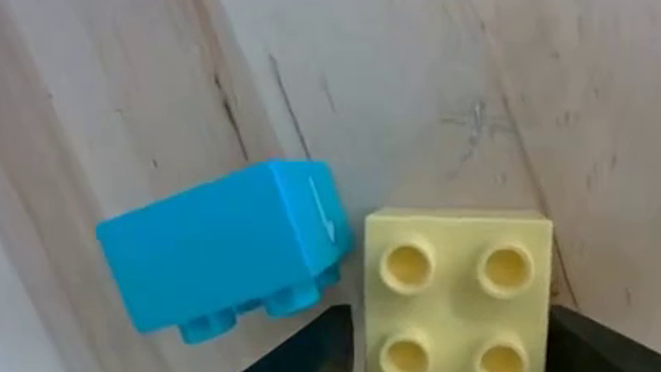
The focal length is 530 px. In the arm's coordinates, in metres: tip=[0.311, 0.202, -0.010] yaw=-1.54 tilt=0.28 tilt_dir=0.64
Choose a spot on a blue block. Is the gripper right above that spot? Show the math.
Blue block: pixel (221, 253)
Where the gripper would land: (459, 334)
Error right in the picture ≈ -0.031 m
Error up in the picture ≈ 0.021 m
Picture right, in the arm's axes = (cos(yaw), sin(yaw)) = (cos(-1.54), sin(-1.54)) = (0.031, -1.000)
Picture up, in the arm's axes = (-sin(yaw), cos(yaw)) = (1.000, 0.031)
Move = error right · picture right + error up · picture up = -0.031 · (0.031, -1.000) + 0.021 · (1.000, 0.031) = (0.020, 0.032) m
New position = tip + move = (0.311, 0.202) + (0.020, 0.032) = (0.331, 0.234) m
Length of the move = √(0.020² + 0.032²) = 0.038 m
Lined up (within 0.02 m)? 0.038 ≥ 0.02, so no
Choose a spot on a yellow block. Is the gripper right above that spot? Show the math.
Yellow block: pixel (457, 299)
Where the gripper would land: (459, 334)
Error right in the picture ≈ 0.001 m
Error up in the picture ≈ 0.013 m
Picture right, in the arm's axes = (cos(yaw), sin(yaw)) = (cos(-1.54), sin(-1.54)) = (0.031, -1.000)
Picture up, in the arm's axes = (-sin(yaw), cos(yaw)) = (1.000, 0.031)
Move = error right · picture right + error up · picture up = 0.001 · (0.031, -1.000) + 0.013 · (1.000, 0.031) = (0.013, -0.001) m
New position = tip + move = (0.311, 0.202) + (0.013, -0.001) = (0.324, 0.201) m
Length of the move = √(0.013² + (-0.001)²) = 0.013 m
Lined up (within 0.02 m)? 0.013 < 0.02, so yes
